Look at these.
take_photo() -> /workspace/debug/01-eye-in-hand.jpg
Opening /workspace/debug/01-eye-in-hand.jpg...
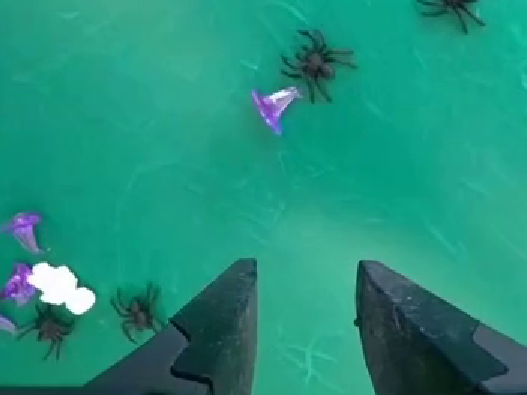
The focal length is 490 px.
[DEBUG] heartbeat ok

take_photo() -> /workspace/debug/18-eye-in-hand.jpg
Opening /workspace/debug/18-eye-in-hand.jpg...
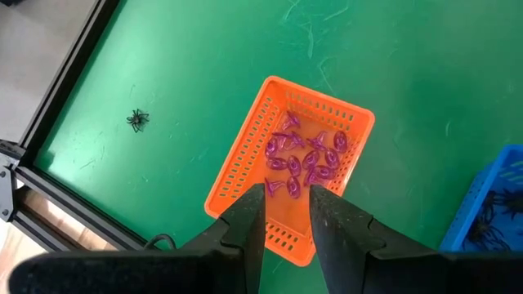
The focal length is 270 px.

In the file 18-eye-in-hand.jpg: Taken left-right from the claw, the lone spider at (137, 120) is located 7.3 inches to the left.
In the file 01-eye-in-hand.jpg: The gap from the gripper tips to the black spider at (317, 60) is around 5.8 inches.
